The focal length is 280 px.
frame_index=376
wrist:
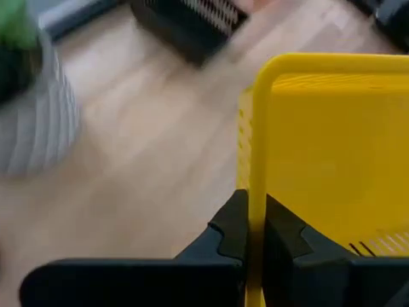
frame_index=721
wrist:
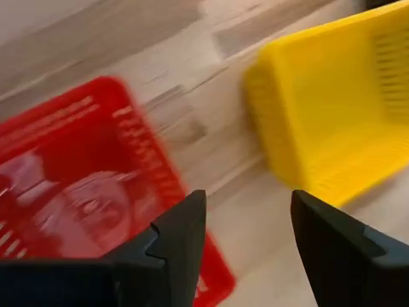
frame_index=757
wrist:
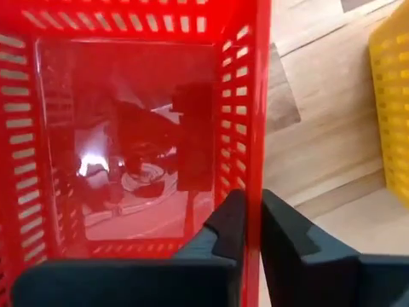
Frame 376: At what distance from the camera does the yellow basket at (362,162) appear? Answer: Looks like 16.3 cm.
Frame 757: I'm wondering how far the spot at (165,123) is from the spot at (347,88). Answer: Best guess: 10.4 cm.
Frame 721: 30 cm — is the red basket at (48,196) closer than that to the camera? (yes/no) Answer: yes
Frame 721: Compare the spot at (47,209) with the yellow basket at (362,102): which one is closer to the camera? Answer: Closer: the spot at (47,209)
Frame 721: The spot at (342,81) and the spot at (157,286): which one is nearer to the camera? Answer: The spot at (157,286) is closer to the camera.
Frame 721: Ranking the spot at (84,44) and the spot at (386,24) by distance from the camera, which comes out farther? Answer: It would be the spot at (386,24).
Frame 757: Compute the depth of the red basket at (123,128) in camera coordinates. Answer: It's roughly 16.7 cm from the lens.
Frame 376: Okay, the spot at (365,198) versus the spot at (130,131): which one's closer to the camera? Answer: The spot at (365,198), it seems.
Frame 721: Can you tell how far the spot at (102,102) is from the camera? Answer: Its depth is about 19.2 cm.
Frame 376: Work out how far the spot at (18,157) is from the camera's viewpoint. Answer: 29.4 cm, roughly.
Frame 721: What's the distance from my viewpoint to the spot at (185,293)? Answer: Estimated at 7.3 cm.
